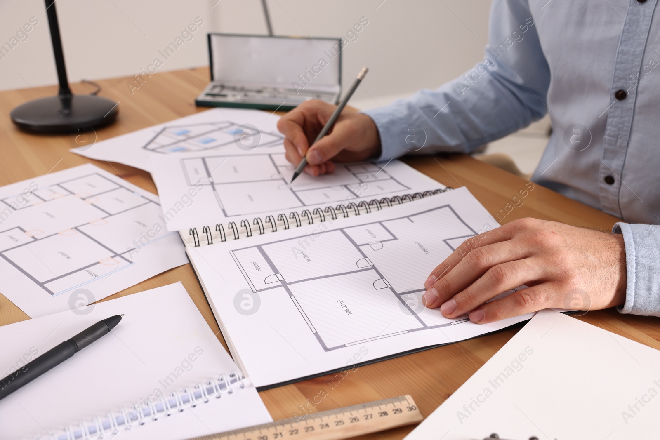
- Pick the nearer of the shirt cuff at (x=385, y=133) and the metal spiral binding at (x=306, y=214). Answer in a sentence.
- Measured from the camera, the closer of the shirt cuff at (x=385, y=133) and the metal spiral binding at (x=306, y=214) is the metal spiral binding.
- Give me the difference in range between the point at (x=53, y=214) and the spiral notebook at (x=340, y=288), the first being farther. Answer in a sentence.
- The camera's distance to the point at (x=53, y=214) is greater than its distance to the spiral notebook at (x=340, y=288) by 4 inches.
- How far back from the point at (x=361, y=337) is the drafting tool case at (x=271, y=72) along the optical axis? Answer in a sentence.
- Compared with the point at (x=361, y=337), the drafting tool case at (x=271, y=72) is farther from the lens by 19 inches.
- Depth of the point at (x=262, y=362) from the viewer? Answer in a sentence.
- The camera is separated from the point at (x=262, y=362) by 21 inches.
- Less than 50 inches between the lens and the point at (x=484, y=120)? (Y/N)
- Y
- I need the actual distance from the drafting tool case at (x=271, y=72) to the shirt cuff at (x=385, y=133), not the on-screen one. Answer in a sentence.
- Measured point to point, the drafting tool case at (x=271, y=72) and the shirt cuff at (x=385, y=133) are 11 inches apart.
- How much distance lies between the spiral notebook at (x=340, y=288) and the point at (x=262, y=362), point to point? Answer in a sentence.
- Taking depth into account, the spiral notebook at (x=340, y=288) and the point at (x=262, y=362) are 4 inches apart.
